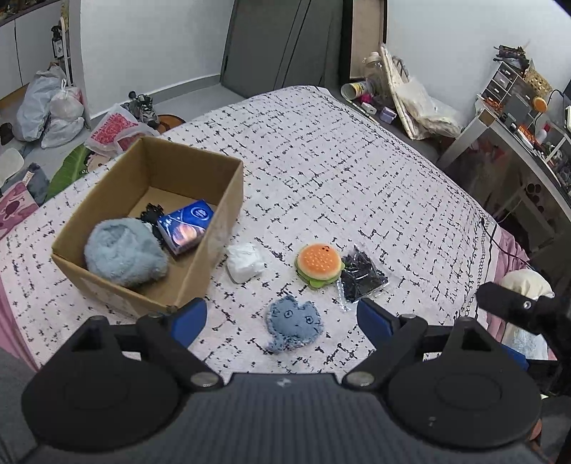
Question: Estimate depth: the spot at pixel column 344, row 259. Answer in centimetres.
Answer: It's roughly 36.0 centimetres from the lens.

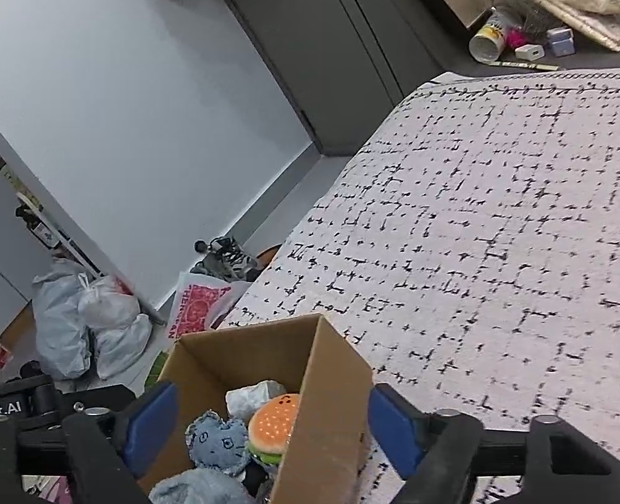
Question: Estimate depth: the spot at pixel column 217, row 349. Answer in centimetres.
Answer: It's roughly 38.9 centimetres from the lens.

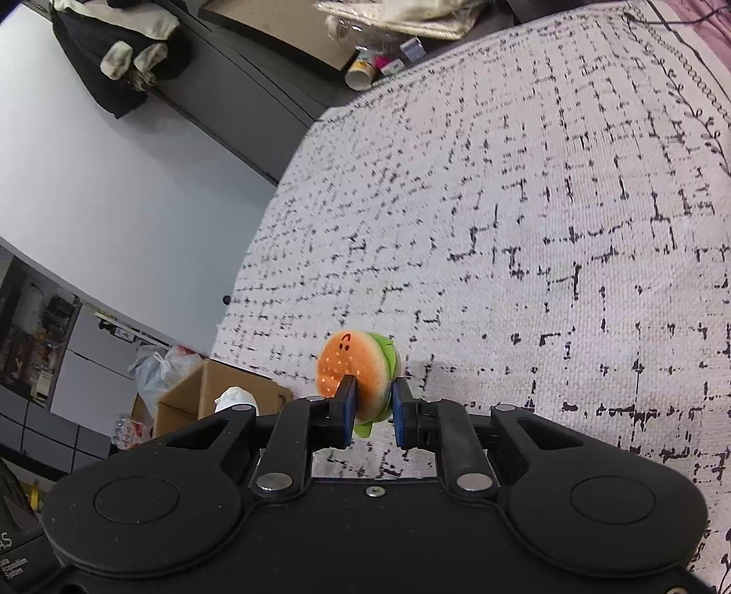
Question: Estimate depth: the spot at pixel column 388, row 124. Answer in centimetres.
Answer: It's roughly 44.4 centimetres from the lens.

